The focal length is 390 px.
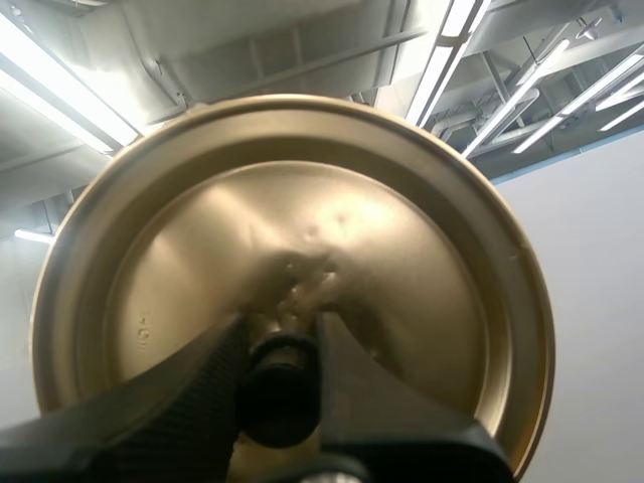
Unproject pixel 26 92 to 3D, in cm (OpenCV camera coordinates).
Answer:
(-102.5, -50.4, 131.4)

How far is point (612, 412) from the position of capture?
1.732 feet

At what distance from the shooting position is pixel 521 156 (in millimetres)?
5158

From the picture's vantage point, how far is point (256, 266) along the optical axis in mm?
140

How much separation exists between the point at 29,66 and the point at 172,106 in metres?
0.870

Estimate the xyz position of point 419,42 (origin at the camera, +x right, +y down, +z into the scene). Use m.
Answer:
(0.517, -1.137, 2.233)

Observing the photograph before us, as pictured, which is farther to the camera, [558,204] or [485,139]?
[485,139]

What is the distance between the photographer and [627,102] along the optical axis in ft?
16.757

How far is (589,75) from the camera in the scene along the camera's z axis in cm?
480.7

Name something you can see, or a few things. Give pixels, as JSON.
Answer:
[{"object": "round gold lid", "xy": [403, 252]}]

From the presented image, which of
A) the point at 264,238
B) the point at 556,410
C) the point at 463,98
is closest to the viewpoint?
the point at 264,238

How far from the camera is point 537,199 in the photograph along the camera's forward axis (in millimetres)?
570

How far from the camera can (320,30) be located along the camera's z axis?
1.896 meters

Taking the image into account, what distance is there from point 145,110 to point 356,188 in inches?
87.79

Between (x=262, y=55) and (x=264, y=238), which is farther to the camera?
(x=262, y=55)

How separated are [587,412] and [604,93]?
5.637 meters

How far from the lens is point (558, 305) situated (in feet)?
1.794

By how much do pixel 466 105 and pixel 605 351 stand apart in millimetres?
4364
